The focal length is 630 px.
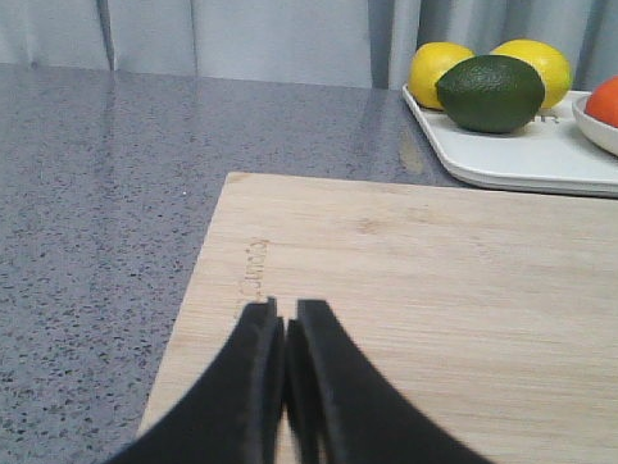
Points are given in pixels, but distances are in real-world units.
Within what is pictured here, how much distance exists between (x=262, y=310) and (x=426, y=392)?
114 mm

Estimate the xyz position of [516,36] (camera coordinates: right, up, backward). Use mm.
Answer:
(232, 219, -706)

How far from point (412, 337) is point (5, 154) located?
321 millimetres

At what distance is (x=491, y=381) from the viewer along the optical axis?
0.732ft

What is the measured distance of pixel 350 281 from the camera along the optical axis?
0.904 ft

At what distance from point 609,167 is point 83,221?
38.0 cm

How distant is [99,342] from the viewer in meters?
0.249

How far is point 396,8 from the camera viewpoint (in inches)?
25.67

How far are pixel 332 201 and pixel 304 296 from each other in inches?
3.98

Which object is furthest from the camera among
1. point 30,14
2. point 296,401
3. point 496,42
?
point 496,42

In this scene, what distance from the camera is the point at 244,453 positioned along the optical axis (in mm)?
70

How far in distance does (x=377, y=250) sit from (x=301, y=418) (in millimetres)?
205

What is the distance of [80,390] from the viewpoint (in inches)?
8.83

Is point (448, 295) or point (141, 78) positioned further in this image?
point (141, 78)

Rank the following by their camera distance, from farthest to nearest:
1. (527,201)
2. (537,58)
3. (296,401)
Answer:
(537,58), (527,201), (296,401)

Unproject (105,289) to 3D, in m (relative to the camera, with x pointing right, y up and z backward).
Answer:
(-0.092, -0.026, -0.284)

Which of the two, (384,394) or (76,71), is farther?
(76,71)

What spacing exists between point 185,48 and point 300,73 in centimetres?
12.5

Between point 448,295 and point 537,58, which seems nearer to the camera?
point 448,295

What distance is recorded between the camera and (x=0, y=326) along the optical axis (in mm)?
253

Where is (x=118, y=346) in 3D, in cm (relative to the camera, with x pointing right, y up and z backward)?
(-7.5, -4.5, -24.7)

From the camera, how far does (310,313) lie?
117 mm

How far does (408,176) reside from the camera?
44.3 cm
